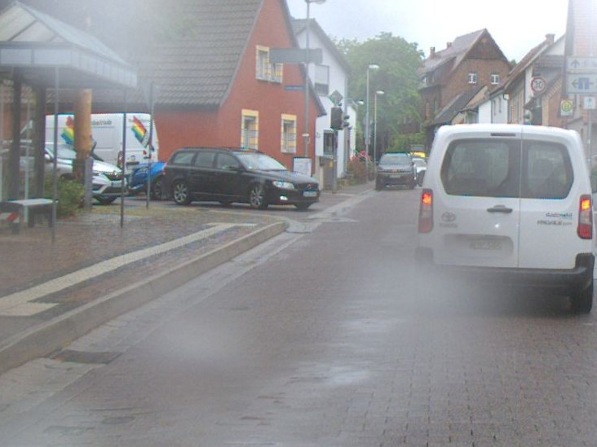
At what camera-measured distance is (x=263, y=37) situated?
160 ft

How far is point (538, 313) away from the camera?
1236cm

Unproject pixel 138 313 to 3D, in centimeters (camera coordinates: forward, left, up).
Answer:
(1314, 152, -82)

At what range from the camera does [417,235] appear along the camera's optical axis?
40.5ft

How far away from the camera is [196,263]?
16.7 meters

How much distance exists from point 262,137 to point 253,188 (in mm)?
14783

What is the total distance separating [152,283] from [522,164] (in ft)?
14.1

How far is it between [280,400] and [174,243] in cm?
1144

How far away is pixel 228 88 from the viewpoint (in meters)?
46.5

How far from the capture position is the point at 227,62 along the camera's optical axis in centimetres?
4739

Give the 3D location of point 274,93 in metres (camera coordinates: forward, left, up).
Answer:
(49.62, 0.90, 4.64)

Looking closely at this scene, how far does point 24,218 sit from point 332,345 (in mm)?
10139

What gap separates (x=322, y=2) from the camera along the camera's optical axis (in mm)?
44409

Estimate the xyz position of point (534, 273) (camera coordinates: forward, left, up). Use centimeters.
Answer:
(1213, -218, -45)

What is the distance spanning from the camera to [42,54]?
19.0 meters

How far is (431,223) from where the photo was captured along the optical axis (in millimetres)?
12168
